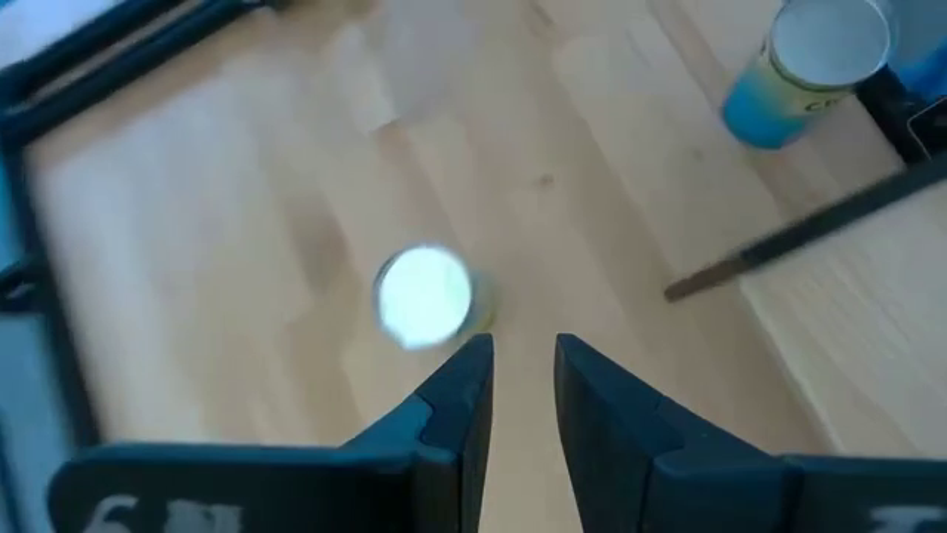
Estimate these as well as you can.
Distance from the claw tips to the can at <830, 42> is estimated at 31 cm.
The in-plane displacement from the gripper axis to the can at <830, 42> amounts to 20 cm right and 9 cm up.
